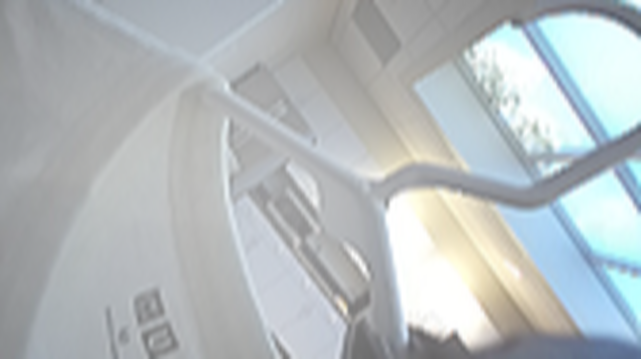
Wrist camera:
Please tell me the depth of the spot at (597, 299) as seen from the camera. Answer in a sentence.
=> The range from the camera to the spot at (597, 299) is 3.61 metres.
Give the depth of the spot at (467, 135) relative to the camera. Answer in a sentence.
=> From where the picture was taken, the spot at (467, 135) is about 3.52 metres away.
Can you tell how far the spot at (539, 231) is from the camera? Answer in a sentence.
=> In this image, the depth of the spot at (539, 231) is roughly 3.62 metres.
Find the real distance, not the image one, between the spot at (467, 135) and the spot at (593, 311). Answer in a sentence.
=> The distance from the spot at (467, 135) to the spot at (593, 311) is 2.30 metres.
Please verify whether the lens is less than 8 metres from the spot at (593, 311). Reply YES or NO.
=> YES.
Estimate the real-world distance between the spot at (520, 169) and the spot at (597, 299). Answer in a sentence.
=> Going straight from the spot at (520, 169) to the spot at (597, 299) covers 1.61 metres.
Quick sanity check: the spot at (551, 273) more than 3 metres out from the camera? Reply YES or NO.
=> YES.
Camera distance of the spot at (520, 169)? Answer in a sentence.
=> The distance from the camera to the spot at (520, 169) is 3.58 metres.
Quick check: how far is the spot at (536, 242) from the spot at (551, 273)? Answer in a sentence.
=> The distance of the spot at (536, 242) from the spot at (551, 273) is about 0.36 metres.
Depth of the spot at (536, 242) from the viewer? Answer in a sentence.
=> From the viewpoint of this photo, the spot at (536, 242) is 3.60 metres away.
